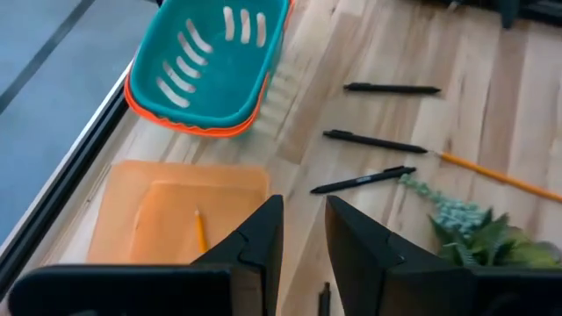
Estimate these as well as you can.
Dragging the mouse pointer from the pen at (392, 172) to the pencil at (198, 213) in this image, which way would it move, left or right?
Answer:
left
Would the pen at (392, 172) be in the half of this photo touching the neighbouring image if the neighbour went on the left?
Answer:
no
